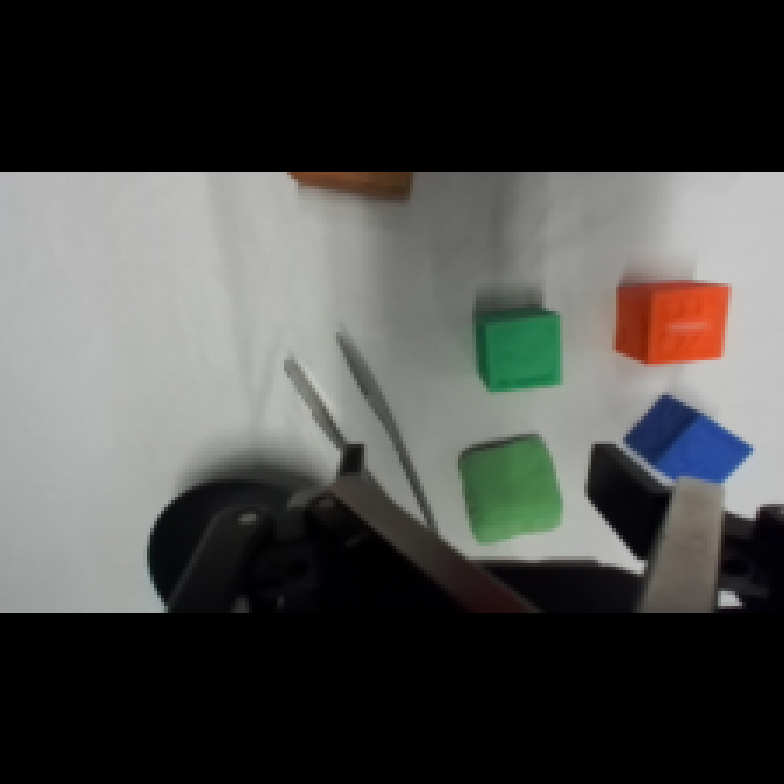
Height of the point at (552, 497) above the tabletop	0.03 m
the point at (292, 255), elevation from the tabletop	0.00 m
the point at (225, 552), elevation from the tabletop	0.30 m
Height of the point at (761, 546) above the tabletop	0.29 m
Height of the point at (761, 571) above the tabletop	0.29 m
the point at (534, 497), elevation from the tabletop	0.03 m
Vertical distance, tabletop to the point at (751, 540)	0.28 m
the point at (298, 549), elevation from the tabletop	0.29 m
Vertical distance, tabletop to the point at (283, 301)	0.00 m
